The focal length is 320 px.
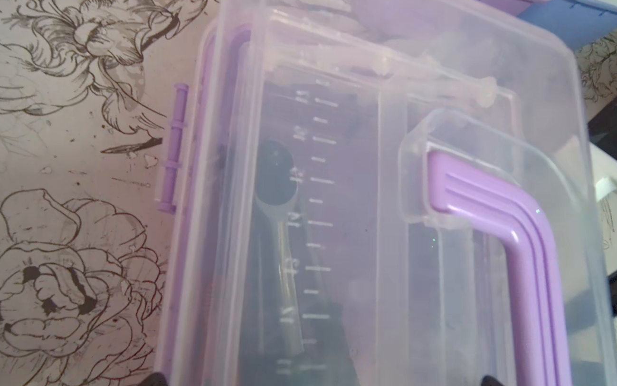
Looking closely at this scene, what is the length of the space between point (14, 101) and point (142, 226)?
0.09 meters

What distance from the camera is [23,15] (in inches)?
7.38

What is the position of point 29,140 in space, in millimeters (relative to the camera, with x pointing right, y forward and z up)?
(-144, 174, 25)

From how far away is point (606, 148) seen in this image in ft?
0.50

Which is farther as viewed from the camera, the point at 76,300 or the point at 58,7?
the point at 58,7

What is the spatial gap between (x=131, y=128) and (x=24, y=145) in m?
0.05

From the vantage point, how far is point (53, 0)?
195 millimetres

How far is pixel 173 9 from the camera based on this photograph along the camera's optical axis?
0.715ft

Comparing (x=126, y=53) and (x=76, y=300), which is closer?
(x=76, y=300)

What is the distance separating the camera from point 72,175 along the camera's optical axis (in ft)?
0.58

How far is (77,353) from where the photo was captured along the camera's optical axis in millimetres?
159

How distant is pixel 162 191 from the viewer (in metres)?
0.18

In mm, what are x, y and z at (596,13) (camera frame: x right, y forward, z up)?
(265, 289, 153)

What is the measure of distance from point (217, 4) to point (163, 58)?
55 mm

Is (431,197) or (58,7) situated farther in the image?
(58,7)

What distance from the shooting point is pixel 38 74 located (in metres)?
0.18

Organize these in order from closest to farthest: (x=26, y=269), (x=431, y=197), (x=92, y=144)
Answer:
(x=431, y=197) → (x=26, y=269) → (x=92, y=144)

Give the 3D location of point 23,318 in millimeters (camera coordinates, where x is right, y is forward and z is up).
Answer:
(-136, 156, -56)

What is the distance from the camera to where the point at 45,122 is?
17.9cm

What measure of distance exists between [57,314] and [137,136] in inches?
3.76

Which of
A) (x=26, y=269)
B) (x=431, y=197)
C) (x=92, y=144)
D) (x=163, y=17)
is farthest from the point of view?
(x=163, y=17)

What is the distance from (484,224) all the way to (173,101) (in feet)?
0.60

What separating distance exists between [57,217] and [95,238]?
20 mm
